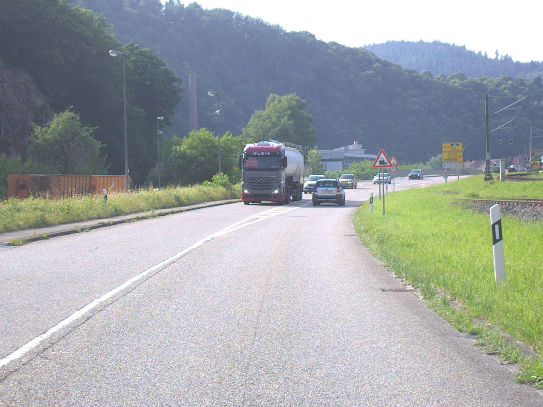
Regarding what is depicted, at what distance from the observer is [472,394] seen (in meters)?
8.44

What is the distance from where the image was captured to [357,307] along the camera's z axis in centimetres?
1435

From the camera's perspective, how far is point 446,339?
1151 centimetres

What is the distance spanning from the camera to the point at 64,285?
1699cm

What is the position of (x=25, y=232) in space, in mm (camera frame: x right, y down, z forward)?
(-6549, 776, 31002)

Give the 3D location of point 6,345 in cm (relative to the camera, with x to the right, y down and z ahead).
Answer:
(-247, 131, 1084)

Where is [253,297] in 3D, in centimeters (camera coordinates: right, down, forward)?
(-24, 124, 1538)

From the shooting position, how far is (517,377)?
9281 millimetres

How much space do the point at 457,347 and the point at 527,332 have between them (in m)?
0.65

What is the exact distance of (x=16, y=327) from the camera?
12.2 meters

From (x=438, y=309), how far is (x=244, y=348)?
13.5 ft

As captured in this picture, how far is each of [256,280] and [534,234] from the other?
29.3 feet

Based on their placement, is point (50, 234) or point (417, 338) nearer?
point (417, 338)

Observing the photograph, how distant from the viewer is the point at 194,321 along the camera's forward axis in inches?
505

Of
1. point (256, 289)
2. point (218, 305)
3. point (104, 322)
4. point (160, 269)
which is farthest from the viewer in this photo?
point (160, 269)

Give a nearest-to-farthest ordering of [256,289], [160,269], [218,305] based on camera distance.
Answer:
[218,305] → [256,289] → [160,269]

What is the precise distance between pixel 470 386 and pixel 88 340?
4.15 metres

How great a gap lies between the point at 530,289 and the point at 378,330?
1.97 metres

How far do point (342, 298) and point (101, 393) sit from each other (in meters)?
7.29

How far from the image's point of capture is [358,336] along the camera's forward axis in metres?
11.5

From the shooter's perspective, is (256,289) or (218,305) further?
(256,289)

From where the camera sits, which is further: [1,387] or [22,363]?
[22,363]

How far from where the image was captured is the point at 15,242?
27.0 m
